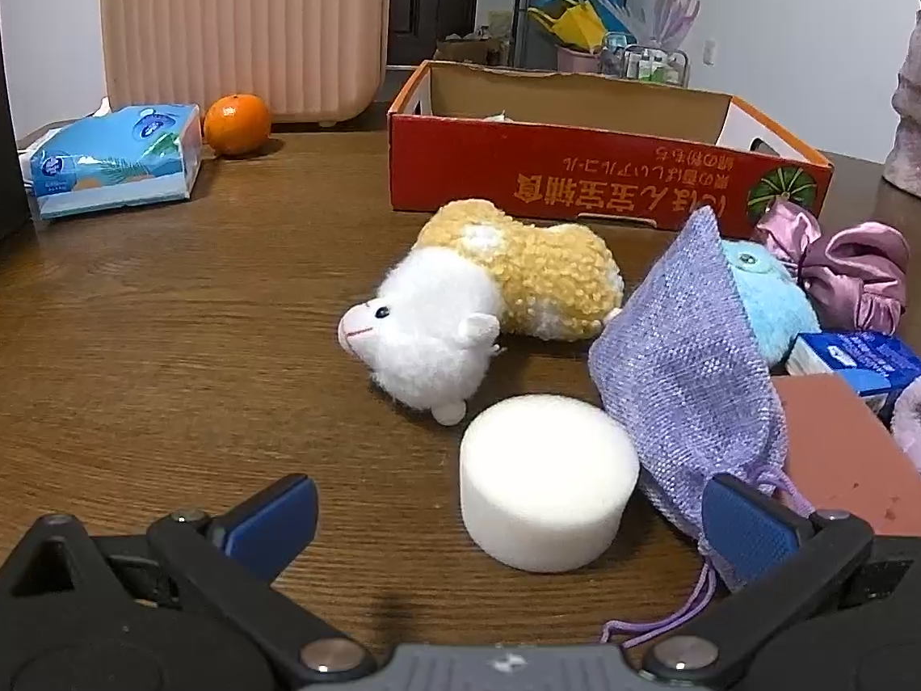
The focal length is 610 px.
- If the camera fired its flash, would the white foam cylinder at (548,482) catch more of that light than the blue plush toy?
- Yes
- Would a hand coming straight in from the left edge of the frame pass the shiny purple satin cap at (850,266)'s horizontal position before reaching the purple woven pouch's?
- No
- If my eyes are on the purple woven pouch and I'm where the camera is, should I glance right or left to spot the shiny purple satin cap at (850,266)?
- Right
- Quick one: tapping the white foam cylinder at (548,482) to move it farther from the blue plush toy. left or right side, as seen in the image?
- Right
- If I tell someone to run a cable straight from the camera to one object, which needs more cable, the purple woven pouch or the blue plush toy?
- The blue plush toy
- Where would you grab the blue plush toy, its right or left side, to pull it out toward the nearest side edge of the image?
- Right
